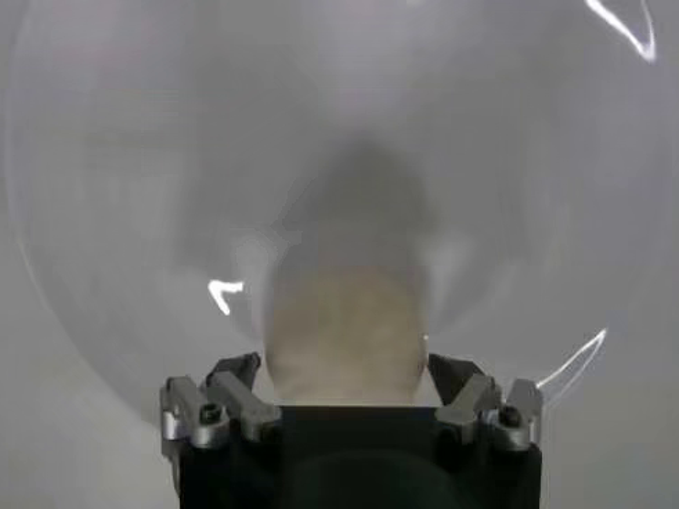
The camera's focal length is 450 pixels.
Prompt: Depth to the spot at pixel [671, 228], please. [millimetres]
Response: Approx. 262 millimetres.

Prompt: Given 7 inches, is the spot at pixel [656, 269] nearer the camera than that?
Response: No.

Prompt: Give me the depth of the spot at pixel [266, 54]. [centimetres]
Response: Approx. 22.5 centimetres.

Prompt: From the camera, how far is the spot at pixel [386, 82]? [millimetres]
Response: Approx. 233 millimetres.

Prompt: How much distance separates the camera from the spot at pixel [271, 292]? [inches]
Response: Approx. 9.6 inches.

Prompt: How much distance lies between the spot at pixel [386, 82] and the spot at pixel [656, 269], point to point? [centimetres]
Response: Approx. 18.7 centimetres.

